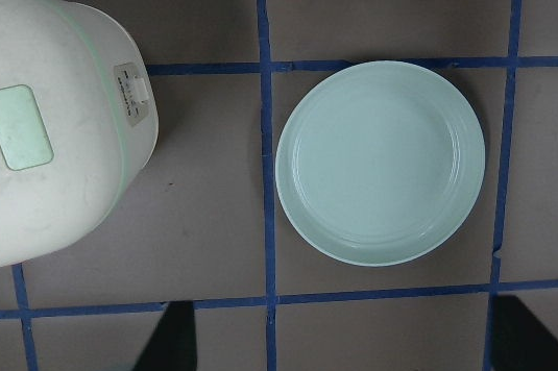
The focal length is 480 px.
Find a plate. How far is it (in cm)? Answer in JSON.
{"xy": [381, 153], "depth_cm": 47.0}
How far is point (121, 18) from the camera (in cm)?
43.2
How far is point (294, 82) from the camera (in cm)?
45.7
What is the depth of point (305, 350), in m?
0.517
